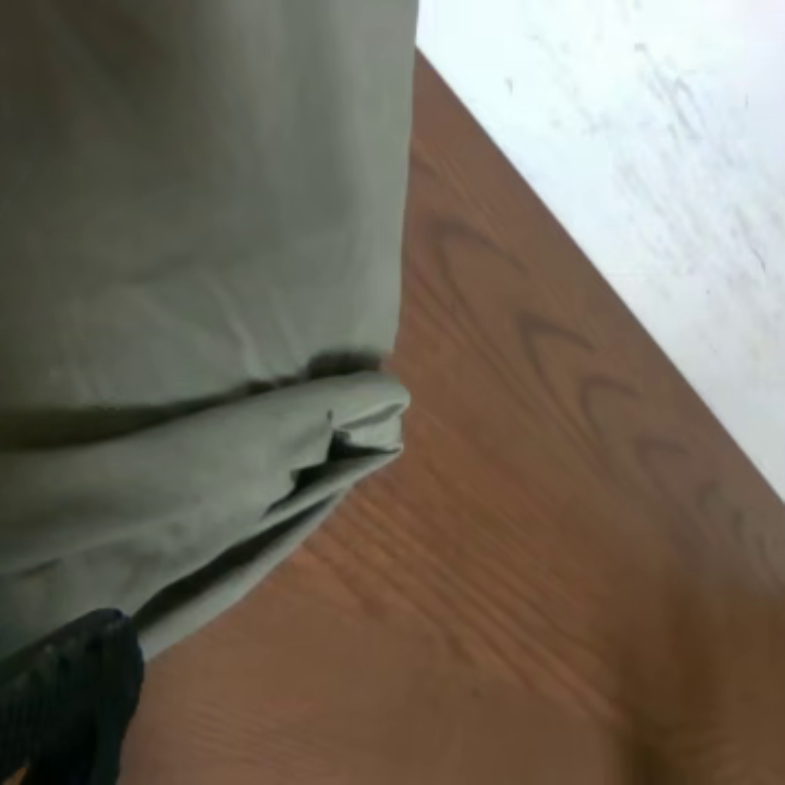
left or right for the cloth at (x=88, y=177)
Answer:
I'm going with left.
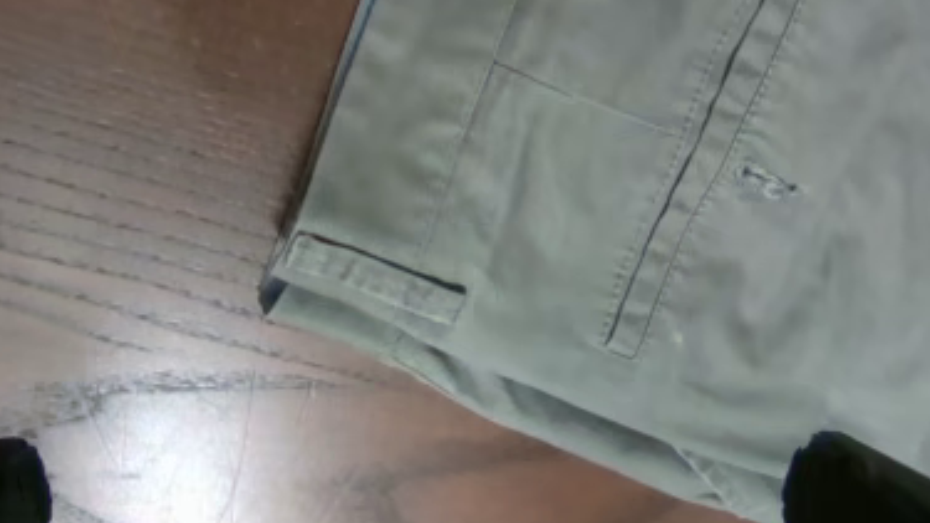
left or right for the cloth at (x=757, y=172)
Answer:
I'm going with right.
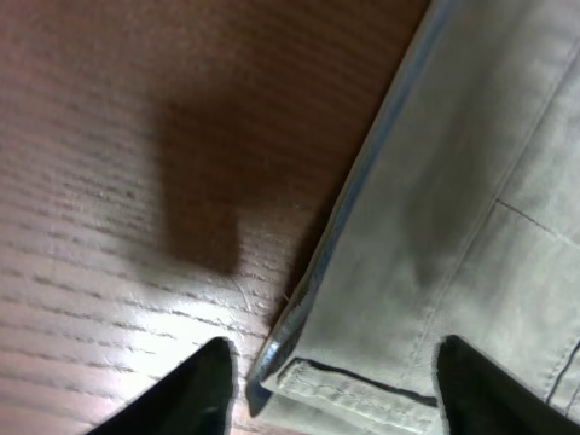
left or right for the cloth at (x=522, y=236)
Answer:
I'm going with right.
